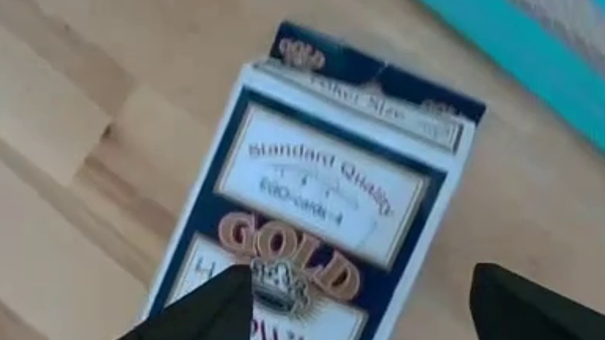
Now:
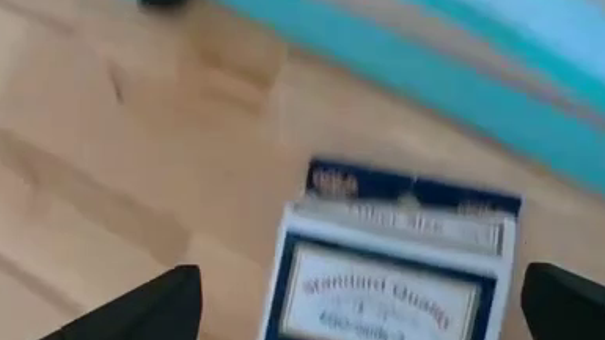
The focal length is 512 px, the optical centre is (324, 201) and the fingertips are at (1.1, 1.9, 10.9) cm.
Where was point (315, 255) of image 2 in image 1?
[266, 119]
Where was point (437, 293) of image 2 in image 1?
[384, 178]
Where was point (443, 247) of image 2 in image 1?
[400, 136]
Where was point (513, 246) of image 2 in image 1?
[468, 148]
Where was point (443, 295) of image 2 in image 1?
[391, 181]
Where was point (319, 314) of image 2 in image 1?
[260, 179]
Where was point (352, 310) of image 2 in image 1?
[295, 181]
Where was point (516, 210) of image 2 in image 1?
[477, 117]
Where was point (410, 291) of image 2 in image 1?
[358, 171]
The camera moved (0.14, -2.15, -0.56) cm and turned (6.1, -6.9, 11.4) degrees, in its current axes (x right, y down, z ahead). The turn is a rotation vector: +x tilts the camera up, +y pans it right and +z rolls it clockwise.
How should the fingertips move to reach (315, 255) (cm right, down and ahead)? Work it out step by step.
Same point in image 1: (266, 119)
Lens distortion: small
Corrected for the turn = (266, 119) rotated by (-6.1, 6.9, -11.4) degrees = (318, 181)
Shift in y = 181 - 255 = -74 px
Pixels from centre = 181 - 201 = -20 px
Depth = (focal length × move down - pixels from centre × move ahead) / shift = (512 × (-2.15) - (-20) × (-0.56)) / (-74) = (-1100.8 - 11.2) / (-74) = -1112 / (-74) = 15.0 cm
Right of the camera = (x - centre x) × depth / focal length = (315 - 324) × 15.0 / 512 = -0.3 cm
Down from the camera = (y - centre y) × depth / focal length = (255 - 201) × 15.0 / 512 = 1.6 cm
Offset = (right, down, depth) - fingertips = (-0.3, 1.6, 15.0) - (1.1, 1.9, 10.9) = (-1.4, -0.3, 4.1) cm
Between the fingers? no
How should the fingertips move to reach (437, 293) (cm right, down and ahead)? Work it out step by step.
Same point in image 1: (384, 178)
Lens distortion: small
Corrected for the turn = (384, 178) rotated by (-6.1, 6.9, -11.4) degrees = (447, 214)
Shift in y = 214 - 293 = -79 px
Pixels from centre = 214 - 201 = 13 px
Depth = (focal length × move down - pixels from centre × move ahead) / shift = (512 × (-2.15) - 13 × (-0.56)) / (-79) = (-1100.8 - (-7.28)) / (-79) = -1093.52 / (-79) = 13.8 cm
Right of the camera = (x - centre x) × depth / focal length = (437 - 324) × 13.8 / 512 = 3.0 cm
Down from the camera = (y - centre y) × depth / focal length = (293 - 201) × 13.8 / 512 = 2.5 cm
Offset = (right, down, depth) - fingertips = (3.0, 2.5, 13.8) - (1.1, 1.9, 10.9) = (1.9, 0.6, 2.9) cm
Between the fingers? no
